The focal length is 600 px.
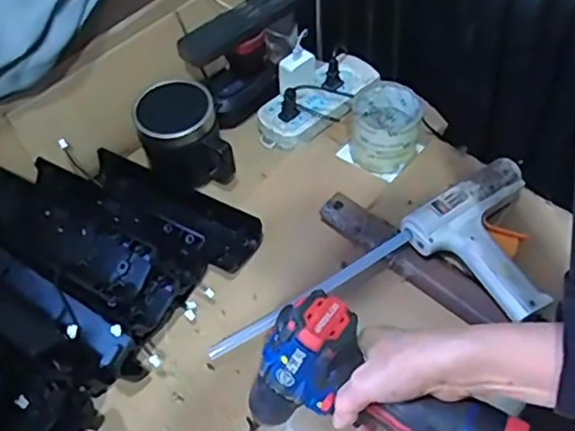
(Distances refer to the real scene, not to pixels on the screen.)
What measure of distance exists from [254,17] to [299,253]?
34.6cm

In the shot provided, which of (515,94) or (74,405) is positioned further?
(515,94)

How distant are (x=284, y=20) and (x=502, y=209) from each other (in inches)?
26.55

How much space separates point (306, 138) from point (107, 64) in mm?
278

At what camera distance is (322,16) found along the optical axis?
3.963 ft

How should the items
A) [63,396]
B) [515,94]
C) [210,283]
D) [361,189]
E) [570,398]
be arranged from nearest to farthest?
[570,398], [63,396], [210,283], [361,189], [515,94]

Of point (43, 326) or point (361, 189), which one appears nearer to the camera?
point (43, 326)

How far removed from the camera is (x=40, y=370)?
525 millimetres

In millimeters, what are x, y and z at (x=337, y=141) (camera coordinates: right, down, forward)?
(70, -103, 837)

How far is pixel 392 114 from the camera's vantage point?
80.6cm

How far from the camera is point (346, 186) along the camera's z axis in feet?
2.56

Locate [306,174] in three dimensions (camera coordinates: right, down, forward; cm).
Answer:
(2.6, -5.5, 79.6)

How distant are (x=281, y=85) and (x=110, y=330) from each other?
43.1 cm

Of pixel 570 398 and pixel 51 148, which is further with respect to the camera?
pixel 51 148

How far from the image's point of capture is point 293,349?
0.46m

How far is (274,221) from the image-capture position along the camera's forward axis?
0.75 meters

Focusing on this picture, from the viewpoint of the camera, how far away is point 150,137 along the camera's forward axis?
0.71 m

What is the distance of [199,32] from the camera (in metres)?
0.80

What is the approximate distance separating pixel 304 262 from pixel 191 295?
13.6 centimetres

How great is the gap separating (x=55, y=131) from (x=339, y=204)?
0.36 m

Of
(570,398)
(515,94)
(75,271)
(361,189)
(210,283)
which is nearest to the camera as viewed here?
(570,398)

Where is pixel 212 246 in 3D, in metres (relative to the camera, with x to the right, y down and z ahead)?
(-0.089, 0.037, 0.719)

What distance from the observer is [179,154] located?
0.74 meters
